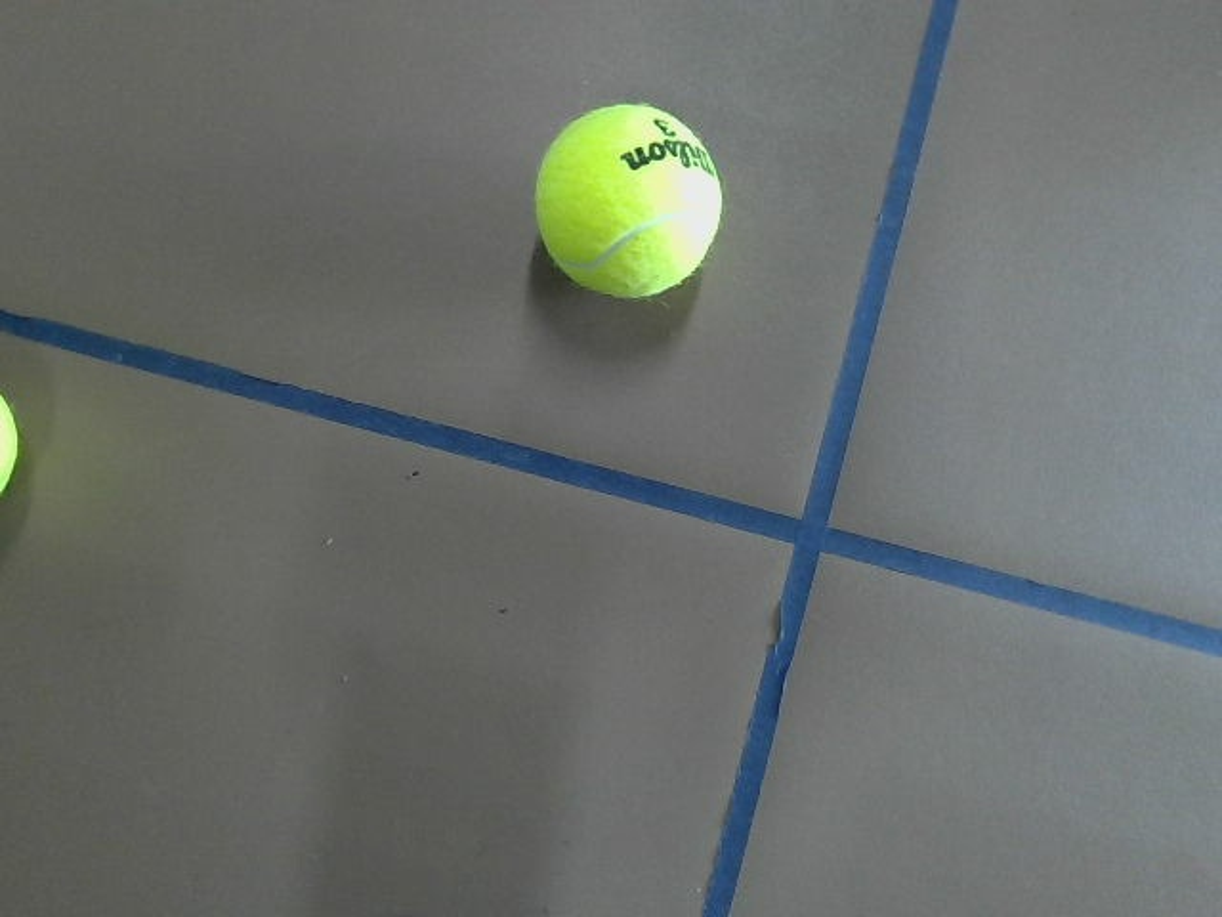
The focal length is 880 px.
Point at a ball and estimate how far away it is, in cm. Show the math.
Pixel: (631, 186)
Opposite edges: (628, 104), (628, 297)
Size in pixels = 297 - 104 = 193 px
Real size ~ 6.6 cm
Distance from the camera = focal length * real size / size in pixels = 880 * 6.6 / 193 = 30.1 cm
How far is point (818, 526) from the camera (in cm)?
34.9
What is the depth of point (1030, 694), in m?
0.342
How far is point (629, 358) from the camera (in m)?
0.356
